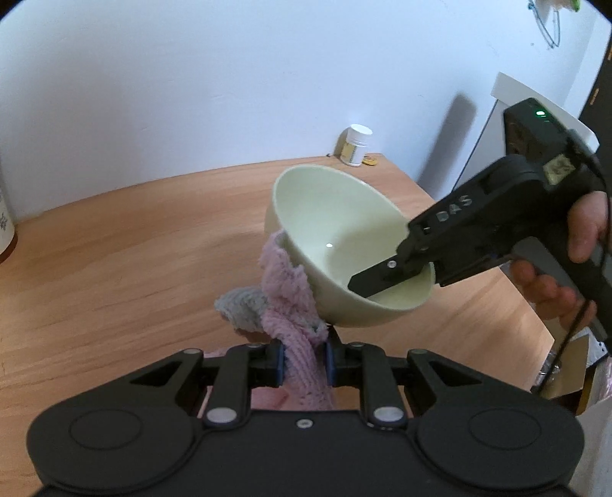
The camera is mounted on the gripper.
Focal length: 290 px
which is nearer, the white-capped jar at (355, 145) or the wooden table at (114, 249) the wooden table
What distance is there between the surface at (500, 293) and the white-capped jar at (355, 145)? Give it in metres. Close to 0.338 m.
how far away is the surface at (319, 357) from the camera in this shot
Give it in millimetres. The depth is 115 mm.
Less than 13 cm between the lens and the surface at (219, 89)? no
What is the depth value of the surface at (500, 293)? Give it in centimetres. 36.1 cm from the camera.
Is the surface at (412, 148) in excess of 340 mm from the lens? yes
